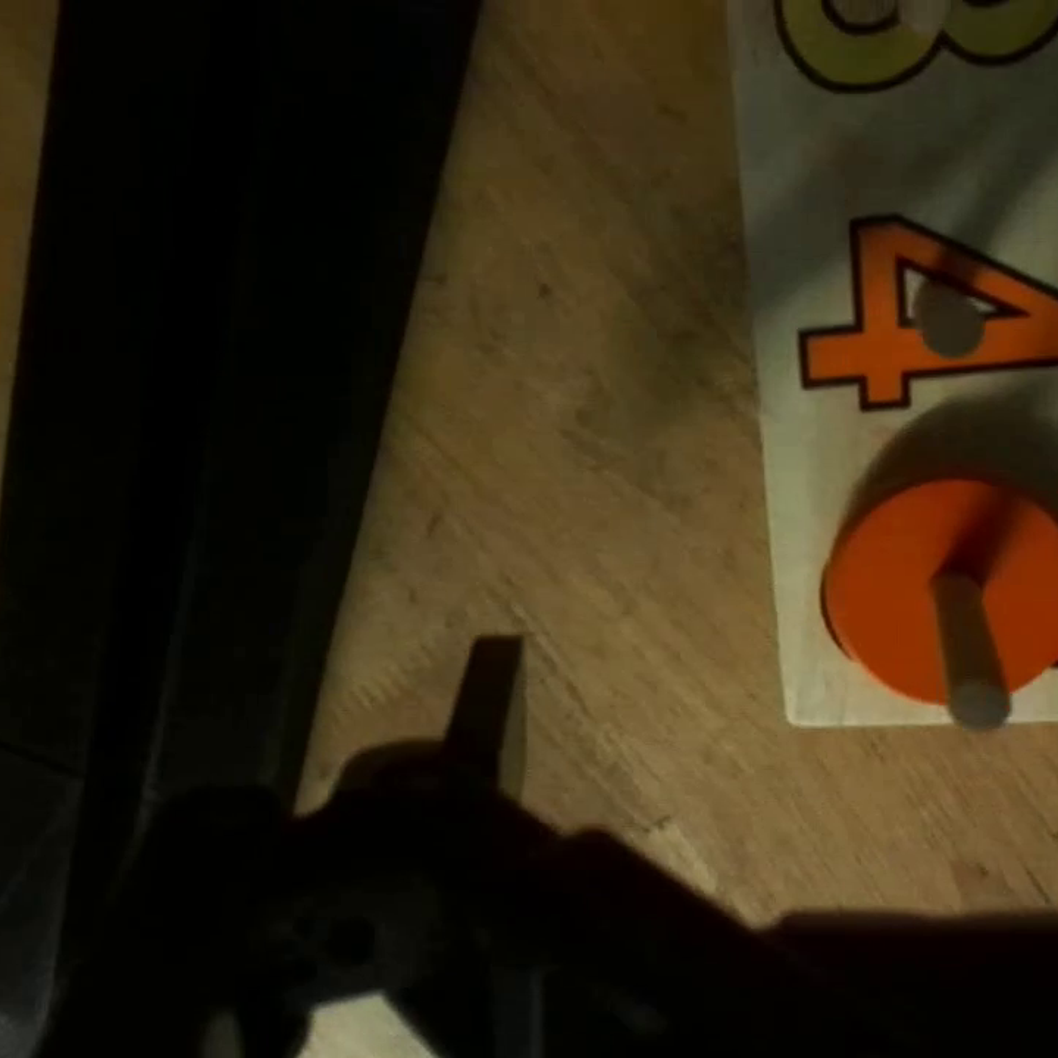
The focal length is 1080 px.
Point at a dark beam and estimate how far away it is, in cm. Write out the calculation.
Pixel: (213, 368)
Edges: (2, 496), (356, 540)
Size in pixels = √((356 − 2)² + (540 − 496)²) = 357 px
Physical size ≈ 6.9 cm
Distance from the camera = focal length × physical size / size in pixels = 1080 × 6.9 / 357 = 20.9 cm
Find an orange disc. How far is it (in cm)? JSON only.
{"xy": [904, 588], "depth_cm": 16.3}
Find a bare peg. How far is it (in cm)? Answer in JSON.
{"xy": [948, 321], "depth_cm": 16.4}
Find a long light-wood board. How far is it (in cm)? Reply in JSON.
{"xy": [830, 177], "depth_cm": 16.3}
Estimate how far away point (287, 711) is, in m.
0.21
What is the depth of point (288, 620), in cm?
20.0
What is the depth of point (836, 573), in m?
0.17
